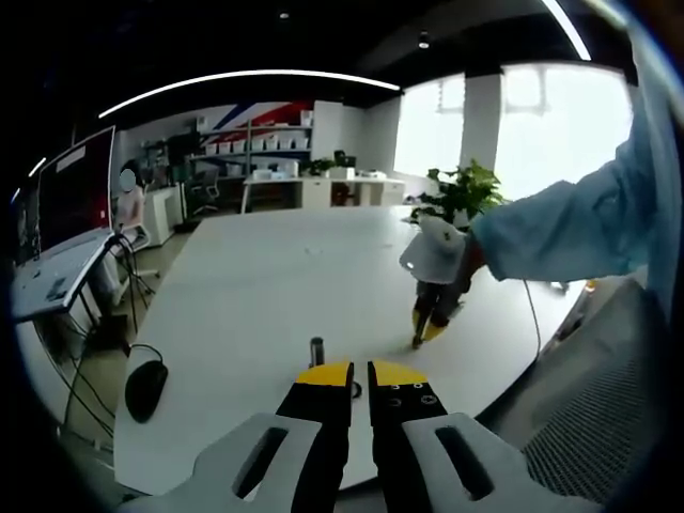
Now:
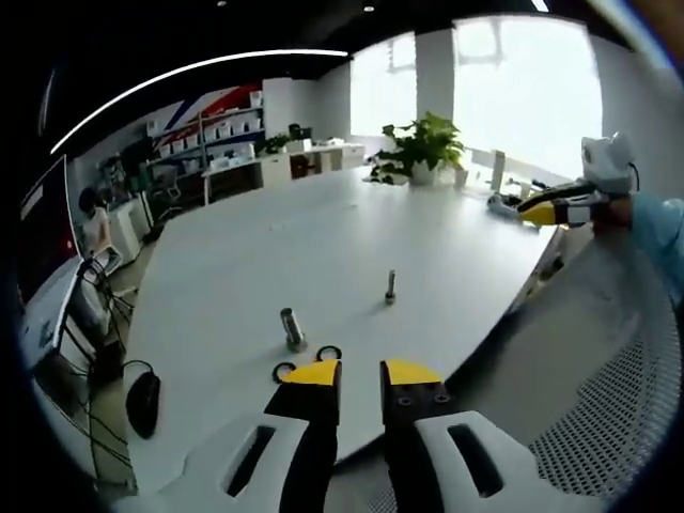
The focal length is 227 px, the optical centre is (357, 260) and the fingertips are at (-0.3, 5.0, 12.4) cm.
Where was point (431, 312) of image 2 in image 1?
[452, 362]
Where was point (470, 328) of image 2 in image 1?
[487, 381]
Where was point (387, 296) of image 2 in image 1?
[415, 341]
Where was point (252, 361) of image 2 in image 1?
[268, 376]
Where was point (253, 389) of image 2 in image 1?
[264, 400]
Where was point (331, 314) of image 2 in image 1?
[356, 349]
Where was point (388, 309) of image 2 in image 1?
[413, 352]
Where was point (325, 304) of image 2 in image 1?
[351, 337]
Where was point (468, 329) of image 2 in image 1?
[485, 382]
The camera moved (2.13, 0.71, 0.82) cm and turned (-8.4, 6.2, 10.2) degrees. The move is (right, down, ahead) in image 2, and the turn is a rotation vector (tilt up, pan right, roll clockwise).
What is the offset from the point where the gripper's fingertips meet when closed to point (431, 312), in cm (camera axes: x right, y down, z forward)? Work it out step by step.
In image 1: (452, 362)
Lens distortion: too large to triangulate
Depth by eye ~ 35.0 cm
Right of the camera ~ 12.0 cm
Down from the camera ~ 8.4 cm
Offset = (right, down, depth) - fingertips = (12.0, 8.4, 35.0) - (-0.3, 5.0, 12.4) = (12.3, 3.4, 22.6) cm
Between the fingers? no
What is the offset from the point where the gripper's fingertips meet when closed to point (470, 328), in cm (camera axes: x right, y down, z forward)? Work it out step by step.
In image 1: (487, 381)
Lens distortion: too large to triangulate
Depth by eye ~ 31.4 cm
Right of the camera ~ 17.8 cm
Down from the camera ~ 10.6 cm
Offset = (right, down, depth) - fingertips = (17.8, 10.6, 31.4) - (-0.3, 5.0, 12.4) = (18.1, 5.6, 19.0) cm
Between the fingers? no
